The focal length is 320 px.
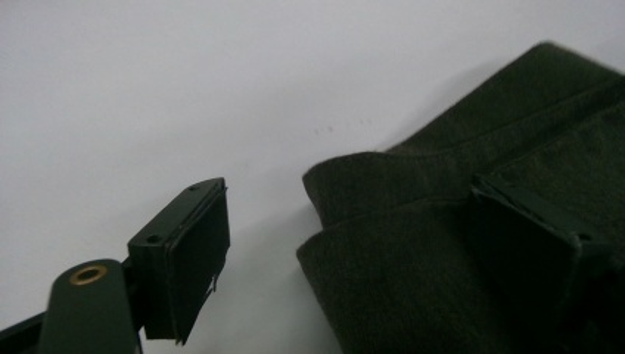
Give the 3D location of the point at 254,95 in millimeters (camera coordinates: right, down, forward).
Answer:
(-28, -39, 153)

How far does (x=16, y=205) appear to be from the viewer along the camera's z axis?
0.12 meters

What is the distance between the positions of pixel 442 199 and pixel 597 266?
0.04m

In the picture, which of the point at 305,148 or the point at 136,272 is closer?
the point at 136,272

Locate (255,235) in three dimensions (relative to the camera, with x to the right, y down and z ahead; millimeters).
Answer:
(-21, 21, 118)

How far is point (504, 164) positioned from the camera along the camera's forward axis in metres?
0.12

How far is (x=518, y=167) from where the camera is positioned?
113 mm

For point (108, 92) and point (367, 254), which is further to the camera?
point (108, 92)

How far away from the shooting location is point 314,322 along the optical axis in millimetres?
101

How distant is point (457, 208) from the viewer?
0.329ft

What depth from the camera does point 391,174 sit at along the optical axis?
10.5 cm

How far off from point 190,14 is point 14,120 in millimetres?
102

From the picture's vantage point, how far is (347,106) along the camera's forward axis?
15.0cm

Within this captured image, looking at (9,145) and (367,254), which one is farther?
(9,145)

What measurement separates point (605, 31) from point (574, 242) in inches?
7.50

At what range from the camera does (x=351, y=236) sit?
0.296ft

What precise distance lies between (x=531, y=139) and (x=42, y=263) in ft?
0.61
